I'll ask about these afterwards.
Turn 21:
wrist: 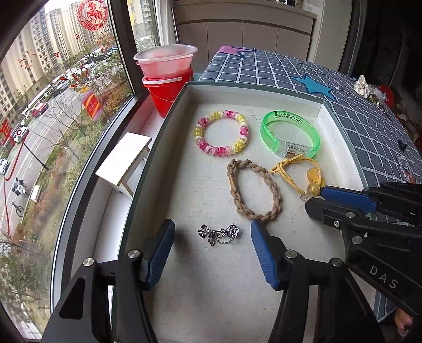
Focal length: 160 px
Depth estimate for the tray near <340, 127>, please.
Approx. 152 mm.
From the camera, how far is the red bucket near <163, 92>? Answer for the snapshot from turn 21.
Approx. 859 mm.
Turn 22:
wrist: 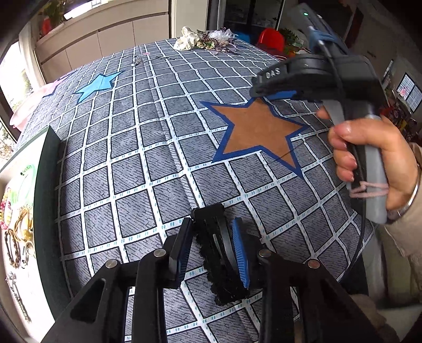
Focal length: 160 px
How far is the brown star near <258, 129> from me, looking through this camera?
Approx. 191 mm.
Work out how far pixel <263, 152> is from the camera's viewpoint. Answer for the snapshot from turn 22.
Approx. 174 mm.
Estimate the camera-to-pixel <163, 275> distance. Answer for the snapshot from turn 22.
Approx. 65 mm.
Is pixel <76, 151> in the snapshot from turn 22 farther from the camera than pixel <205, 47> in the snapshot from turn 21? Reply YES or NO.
NO.
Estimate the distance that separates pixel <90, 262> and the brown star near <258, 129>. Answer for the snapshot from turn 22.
Approx. 234 mm.
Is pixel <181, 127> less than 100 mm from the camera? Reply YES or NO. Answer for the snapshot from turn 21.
NO.
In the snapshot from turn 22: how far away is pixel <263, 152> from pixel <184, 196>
Approx. 99 mm.
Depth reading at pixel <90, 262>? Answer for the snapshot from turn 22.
Approx. 101 mm.
